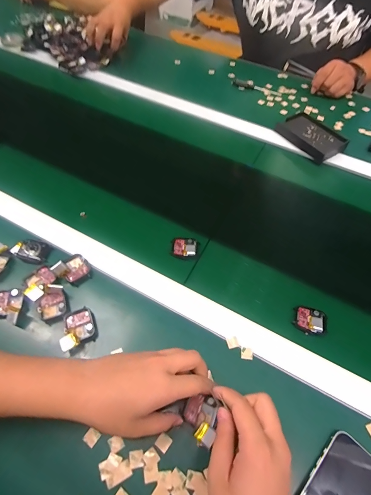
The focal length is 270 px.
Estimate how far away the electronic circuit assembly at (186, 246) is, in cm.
45.1
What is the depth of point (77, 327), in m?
0.36
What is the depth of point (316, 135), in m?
0.61
